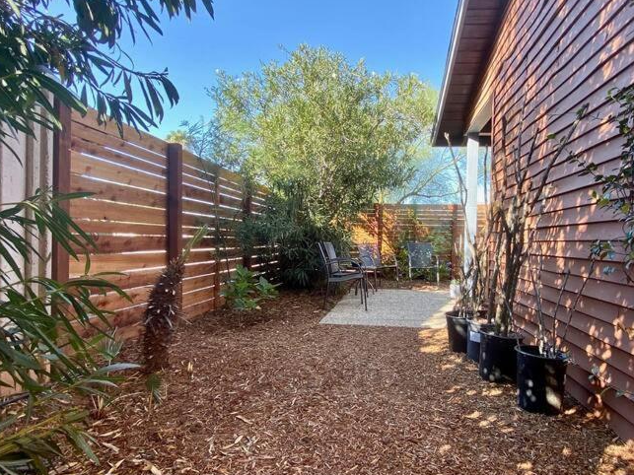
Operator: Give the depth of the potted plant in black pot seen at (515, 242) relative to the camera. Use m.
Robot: 3.502 meters.
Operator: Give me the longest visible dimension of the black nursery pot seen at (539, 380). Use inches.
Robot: 17.3 inches.
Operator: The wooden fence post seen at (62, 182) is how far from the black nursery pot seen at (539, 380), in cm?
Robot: 324.3 centimeters.
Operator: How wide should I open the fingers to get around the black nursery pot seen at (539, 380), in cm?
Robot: 29.5 centimeters.
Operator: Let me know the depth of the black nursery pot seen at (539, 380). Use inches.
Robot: 111.0 inches.
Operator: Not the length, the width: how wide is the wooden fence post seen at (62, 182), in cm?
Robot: 11.3 centimeters.
